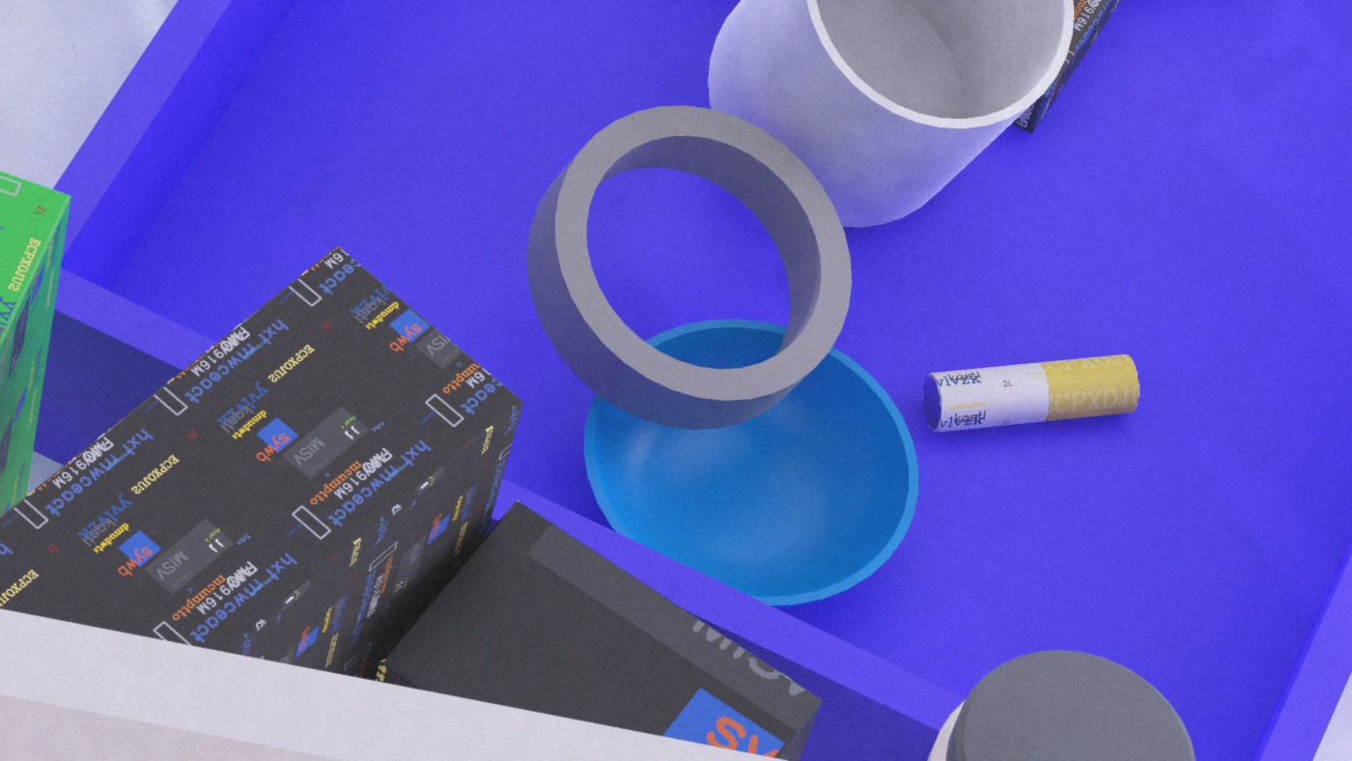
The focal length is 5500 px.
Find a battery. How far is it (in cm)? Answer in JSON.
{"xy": [1030, 393], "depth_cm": 169.2}
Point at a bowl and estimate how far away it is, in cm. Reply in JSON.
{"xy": [762, 476], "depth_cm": 167.3}
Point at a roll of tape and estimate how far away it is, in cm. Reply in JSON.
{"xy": [763, 192], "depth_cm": 167.6}
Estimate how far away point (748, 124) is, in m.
1.669
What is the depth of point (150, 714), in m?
1.121
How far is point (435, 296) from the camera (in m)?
1.693
